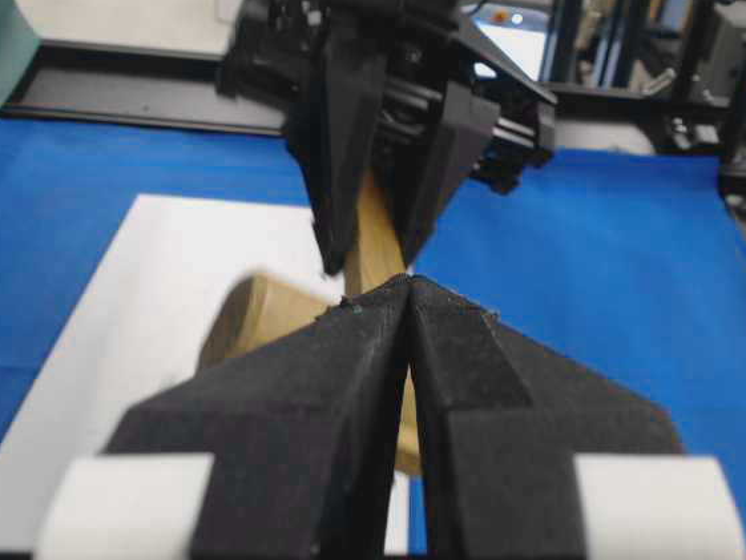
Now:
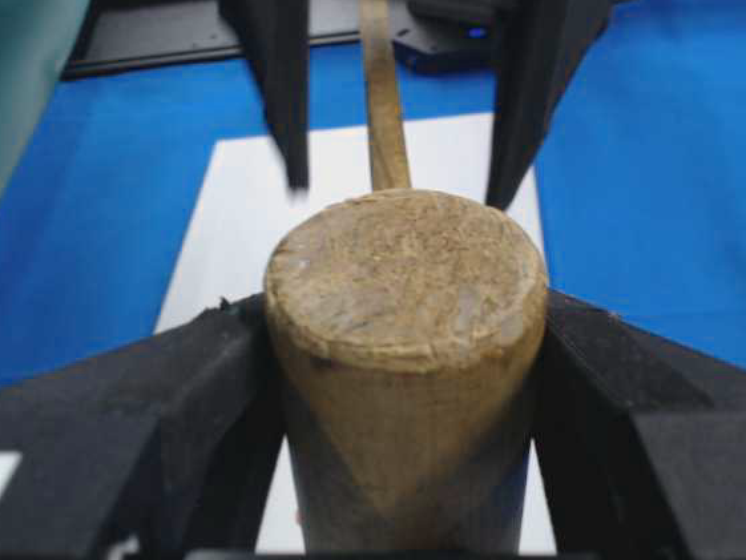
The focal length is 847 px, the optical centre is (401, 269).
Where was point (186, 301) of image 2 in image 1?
[89, 322]
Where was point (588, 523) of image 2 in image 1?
on the gripper
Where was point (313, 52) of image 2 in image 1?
[236, 139]
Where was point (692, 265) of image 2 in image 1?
hidden
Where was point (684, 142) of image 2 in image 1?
[538, 268]
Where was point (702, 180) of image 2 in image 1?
[548, 298]
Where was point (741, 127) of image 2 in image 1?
[585, 264]
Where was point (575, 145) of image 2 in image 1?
[449, 254]
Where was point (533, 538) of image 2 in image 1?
hidden
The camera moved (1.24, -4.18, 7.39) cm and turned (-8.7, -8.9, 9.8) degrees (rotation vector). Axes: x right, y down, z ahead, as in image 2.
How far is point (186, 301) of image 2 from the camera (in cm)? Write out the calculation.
In image 1: (89, 322)
Lens distortion: small
With the camera's turn undone = (89, 322) rotated by (8.7, 8.9, -9.8) degrees = (234, 233)
Shift in y = 233 - 301 = -68 px
Pixels from centre = 233 - 269 = -36 px
Depth = (focal length * move down - pixels from centre * move ahead) / shift = (847 * (-4.18) - (-36) * 7.39) / (-68) = (-3540.46 - (-266.04)) / (-68) = -3274.42 / (-68) = 48.2 cm
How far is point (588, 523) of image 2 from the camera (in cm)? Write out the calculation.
In image 1: it moves with the camera, so can't triangulate
Depth by eye ≈ 12.4 cm
